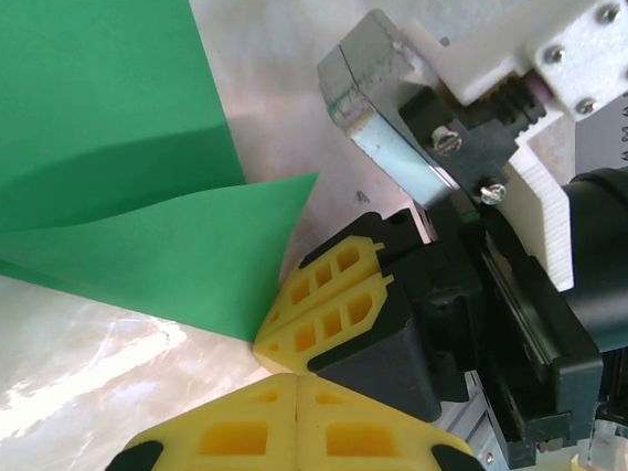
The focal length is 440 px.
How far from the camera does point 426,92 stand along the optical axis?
0.286 ft

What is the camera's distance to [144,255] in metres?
0.13

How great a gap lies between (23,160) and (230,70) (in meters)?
0.08

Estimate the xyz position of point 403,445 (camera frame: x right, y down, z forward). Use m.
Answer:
(0.013, 0.031, 0.065)

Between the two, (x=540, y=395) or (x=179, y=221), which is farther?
(x=179, y=221)

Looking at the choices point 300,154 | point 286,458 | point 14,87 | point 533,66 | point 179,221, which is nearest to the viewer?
point 286,458

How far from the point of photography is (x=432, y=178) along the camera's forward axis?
10.2cm

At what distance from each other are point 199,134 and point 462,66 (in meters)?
0.09

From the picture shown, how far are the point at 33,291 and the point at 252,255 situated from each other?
0.07m

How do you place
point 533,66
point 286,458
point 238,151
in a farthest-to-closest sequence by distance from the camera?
1. point 238,151
2. point 533,66
3. point 286,458

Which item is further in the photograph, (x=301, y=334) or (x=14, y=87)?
(x=301, y=334)

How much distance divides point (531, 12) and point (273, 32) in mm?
108

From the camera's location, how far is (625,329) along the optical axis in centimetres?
12.6

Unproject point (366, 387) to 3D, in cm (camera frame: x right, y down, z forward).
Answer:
(1.7, 4.8, 13.7)

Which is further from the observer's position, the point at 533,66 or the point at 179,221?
the point at 179,221

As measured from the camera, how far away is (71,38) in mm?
114

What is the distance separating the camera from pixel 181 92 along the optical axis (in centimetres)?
14.0

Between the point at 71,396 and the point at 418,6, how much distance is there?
256 mm

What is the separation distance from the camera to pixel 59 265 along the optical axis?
0.368ft

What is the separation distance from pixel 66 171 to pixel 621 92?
0.424ft

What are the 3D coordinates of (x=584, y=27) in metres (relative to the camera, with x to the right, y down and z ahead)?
(0.047, -0.036, 0.077)

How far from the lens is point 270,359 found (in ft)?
0.50

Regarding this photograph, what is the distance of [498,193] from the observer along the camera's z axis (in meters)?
0.10
